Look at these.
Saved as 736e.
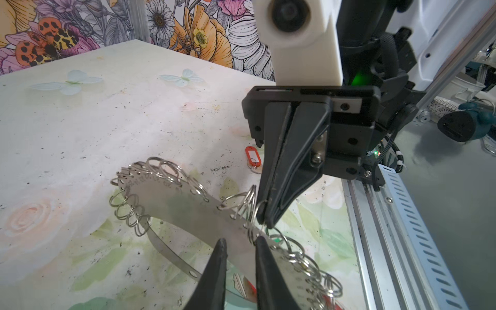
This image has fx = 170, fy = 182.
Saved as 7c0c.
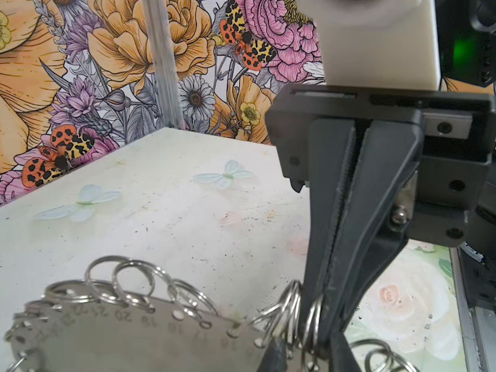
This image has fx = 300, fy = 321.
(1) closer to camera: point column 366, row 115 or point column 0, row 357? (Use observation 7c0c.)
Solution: Closer: point column 366, row 115
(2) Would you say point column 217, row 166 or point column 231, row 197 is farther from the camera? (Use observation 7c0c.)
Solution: I'd go with point column 217, row 166.
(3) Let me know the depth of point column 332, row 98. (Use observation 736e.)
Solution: That's 12.6 cm.
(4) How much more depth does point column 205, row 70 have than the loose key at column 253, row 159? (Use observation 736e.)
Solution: 24.4 cm, approximately.
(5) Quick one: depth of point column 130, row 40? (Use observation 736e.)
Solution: Close to 66.6 cm.
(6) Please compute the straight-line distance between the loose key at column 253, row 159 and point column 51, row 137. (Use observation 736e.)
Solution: Close to 32.1 cm.
